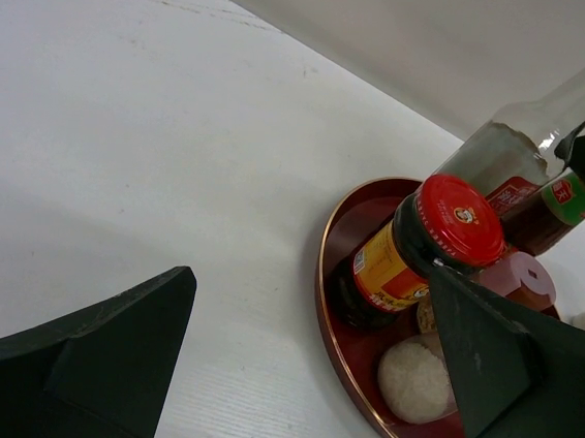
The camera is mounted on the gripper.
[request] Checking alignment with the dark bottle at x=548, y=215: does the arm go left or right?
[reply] right
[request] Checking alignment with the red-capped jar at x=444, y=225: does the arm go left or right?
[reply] right
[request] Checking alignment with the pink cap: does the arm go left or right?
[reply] right
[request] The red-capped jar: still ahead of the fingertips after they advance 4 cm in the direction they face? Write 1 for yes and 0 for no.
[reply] 1
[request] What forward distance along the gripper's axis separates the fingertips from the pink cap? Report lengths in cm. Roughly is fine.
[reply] around 8 cm
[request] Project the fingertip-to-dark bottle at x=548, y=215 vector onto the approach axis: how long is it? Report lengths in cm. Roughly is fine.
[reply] around 15 cm
